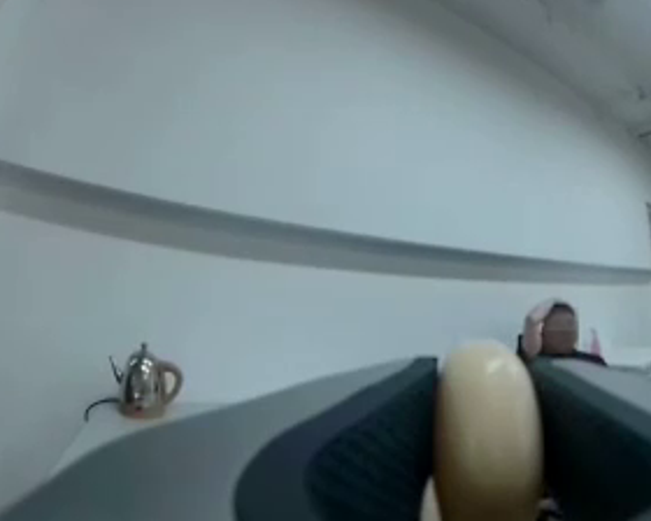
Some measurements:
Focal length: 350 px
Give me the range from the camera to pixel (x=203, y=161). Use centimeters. 122.6 cm.
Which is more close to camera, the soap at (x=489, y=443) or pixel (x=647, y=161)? The soap at (x=489, y=443).
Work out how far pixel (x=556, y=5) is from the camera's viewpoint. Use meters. 1.565 m.
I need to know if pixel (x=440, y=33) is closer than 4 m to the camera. Yep.
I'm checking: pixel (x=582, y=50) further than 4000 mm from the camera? Nope.
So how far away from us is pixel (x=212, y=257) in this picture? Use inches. 53.3 in.
